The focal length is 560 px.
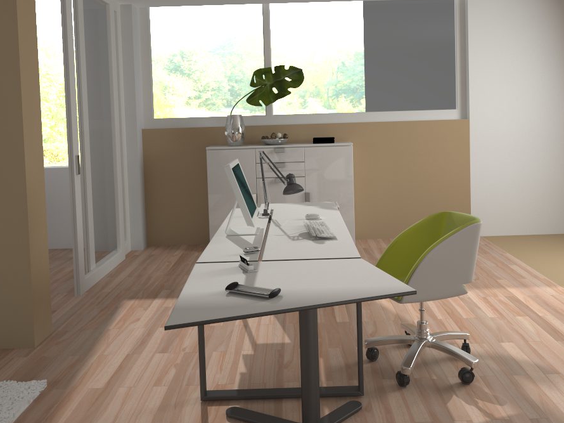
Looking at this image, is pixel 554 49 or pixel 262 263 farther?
pixel 554 49

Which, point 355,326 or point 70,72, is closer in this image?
point 355,326

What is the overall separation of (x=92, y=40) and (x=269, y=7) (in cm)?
203

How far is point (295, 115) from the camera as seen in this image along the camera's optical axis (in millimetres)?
6148

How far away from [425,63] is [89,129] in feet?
11.8

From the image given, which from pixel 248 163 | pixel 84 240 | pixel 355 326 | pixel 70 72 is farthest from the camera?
pixel 248 163

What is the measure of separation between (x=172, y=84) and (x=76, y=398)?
3.95 meters

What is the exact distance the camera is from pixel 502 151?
239 inches

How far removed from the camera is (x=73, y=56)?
440 centimetres

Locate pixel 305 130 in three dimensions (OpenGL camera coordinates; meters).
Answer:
(0.26, 0.89, -6.08)

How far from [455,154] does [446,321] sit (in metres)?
2.79

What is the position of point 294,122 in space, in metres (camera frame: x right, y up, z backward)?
(0.14, 1.00, -6.16)

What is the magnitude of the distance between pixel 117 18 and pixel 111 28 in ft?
1.33

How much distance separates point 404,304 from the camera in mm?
4134

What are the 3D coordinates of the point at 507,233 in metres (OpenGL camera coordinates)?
(2.51, -0.24, -6.23)

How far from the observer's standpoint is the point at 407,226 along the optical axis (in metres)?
6.24

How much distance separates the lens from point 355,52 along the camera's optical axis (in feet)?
19.8

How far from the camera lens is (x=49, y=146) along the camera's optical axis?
12553 mm

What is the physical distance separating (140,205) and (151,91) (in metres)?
1.26

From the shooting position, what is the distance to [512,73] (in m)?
5.93

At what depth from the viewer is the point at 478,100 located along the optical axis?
598cm

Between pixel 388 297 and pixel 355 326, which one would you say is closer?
pixel 388 297

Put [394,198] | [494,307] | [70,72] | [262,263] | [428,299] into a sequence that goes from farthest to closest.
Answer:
[394,198], [70,72], [494,307], [428,299], [262,263]
